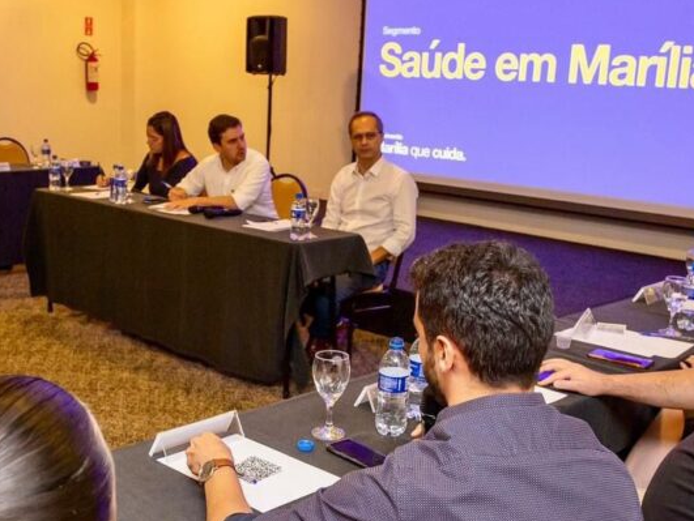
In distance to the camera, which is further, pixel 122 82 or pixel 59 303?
pixel 122 82

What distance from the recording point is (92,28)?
1045 centimetres

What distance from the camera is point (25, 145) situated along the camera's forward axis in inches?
395

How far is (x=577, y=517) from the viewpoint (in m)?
1.18

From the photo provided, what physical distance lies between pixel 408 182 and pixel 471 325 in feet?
12.2

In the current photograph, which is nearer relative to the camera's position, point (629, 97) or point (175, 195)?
point (175, 195)

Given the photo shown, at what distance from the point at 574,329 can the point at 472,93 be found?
5524 mm

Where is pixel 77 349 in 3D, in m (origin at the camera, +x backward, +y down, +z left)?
(-4.96, 0.49, 1.48)

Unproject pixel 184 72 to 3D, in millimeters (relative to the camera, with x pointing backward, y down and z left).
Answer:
(-10490, -2117, 1841)

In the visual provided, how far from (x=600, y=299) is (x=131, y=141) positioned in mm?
6574

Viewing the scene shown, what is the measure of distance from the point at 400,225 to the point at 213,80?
18.9 ft

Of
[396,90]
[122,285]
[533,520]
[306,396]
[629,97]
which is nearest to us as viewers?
[533,520]

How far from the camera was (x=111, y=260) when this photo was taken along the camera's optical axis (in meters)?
5.08

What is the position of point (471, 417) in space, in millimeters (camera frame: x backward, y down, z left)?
(-1229, 212, -167)

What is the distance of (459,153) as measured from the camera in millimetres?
8378

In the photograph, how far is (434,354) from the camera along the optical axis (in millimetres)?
1376

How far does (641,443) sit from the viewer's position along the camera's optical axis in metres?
2.63

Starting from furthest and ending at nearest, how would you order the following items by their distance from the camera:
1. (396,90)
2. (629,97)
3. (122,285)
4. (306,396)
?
(396,90), (629,97), (122,285), (306,396)

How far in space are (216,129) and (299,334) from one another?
1.37 meters

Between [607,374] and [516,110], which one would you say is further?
[516,110]

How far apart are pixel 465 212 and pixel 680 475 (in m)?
6.61

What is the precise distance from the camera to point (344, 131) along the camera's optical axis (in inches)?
361

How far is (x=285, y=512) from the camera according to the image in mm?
1303
